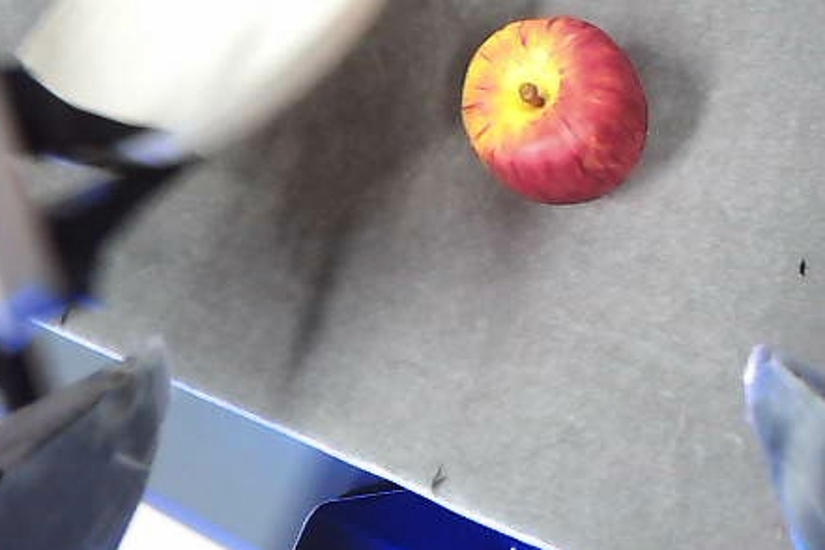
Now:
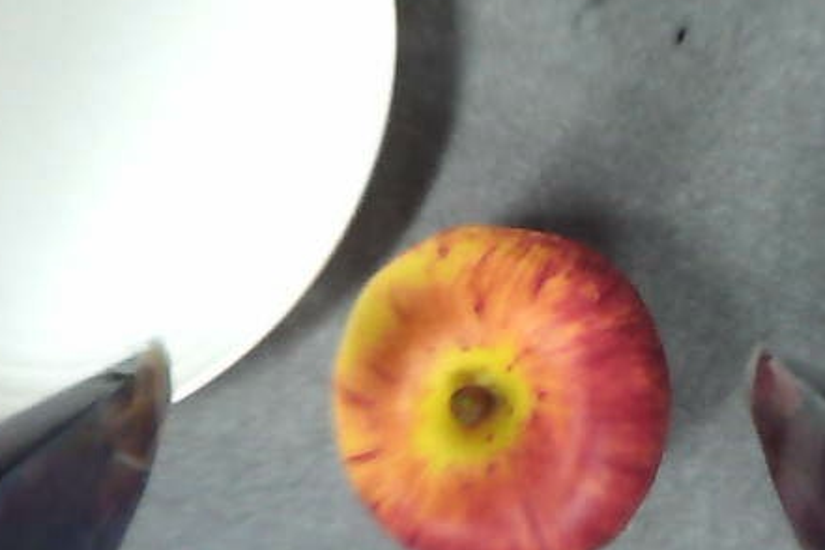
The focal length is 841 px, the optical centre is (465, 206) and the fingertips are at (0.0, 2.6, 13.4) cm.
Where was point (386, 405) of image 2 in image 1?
[488, 102]
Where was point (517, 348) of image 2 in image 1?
[546, 54]
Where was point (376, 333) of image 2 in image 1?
[477, 71]
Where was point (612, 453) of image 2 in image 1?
[600, 82]
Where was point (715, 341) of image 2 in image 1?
[683, 96]
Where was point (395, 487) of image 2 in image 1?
[499, 138]
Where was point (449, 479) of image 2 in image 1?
[525, 124]
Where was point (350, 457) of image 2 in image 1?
[475, 135]
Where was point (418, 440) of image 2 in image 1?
[506, 114]
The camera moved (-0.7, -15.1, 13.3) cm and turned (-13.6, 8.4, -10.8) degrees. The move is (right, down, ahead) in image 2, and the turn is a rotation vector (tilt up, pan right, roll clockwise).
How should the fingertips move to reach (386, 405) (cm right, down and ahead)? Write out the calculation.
Match in image 1: (488, 102)
Lens distortion: small
With the camera's turn undone = (488, 102) rotated by (13.6, -8.4, 10.8) degrees = (402, -117)
Parallax in y = -117 - 405 = -522 px
Pixels from centre = -117 - 206 = -323 px
Depth = (focal length × move down - pixels from centre × move ahead) / parallax = (841 × (-15.1) - (-323) × 13.3) / (-522) = (-12699.1 - (-4295.9)) / (-522) = -8403.2 / (-522) = 16.1 cm
Right of the camera = (x - centre x) × depth / focal length = (386 - 465) × 16.1 / 841 = -1.5 cm
Down from the camera = (y - centre y) × depth / focal length = (405 - 206) × 16.1 / 841 = 3.8 cm
Offset = (right, down, depth) - fingertips = (-1.5, 3.8, 16.1) - (0.0, 2.6, 13.4) = (-1.5, 1.2, 2.7) cm
Between the fingers? no
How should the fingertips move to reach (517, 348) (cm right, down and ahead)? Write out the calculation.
Match in image 1: (546, 54)
Lens distortion: small
With the camera's turn undone = (546, 54) rotated by (13.6, -8.4, 10.8) degrees = (473, -155)
Parallax in y = -155 - 348 = -503 px
Pixels from centre = -155 - 206 = -361 px
Depth = (focal length × move down - pixels from centre × move ahead) / parallax = (841 × (-15.1) - (-361) × 13.3) / (-503) = (-12699.1 - (-4801.3)) / (-503) = -7897.8 / (-503) = 15.7 cm
Right of the camera = (x - centre x) × depth / focal length = (517 - 465) × 15.7 / 841 = 1.0 cm
Down from the camera = (y - centre y) × depth / focal length = (348 - 206) × 15.7 / 841 = 2.7 cm
Offset = (right, down, depth) - fingertips = (1.0, 2.7, 15.7) - (0.0, 2.6, 13.4) = (1.0, 0.1, 2.3) cm
Between the fingers? no
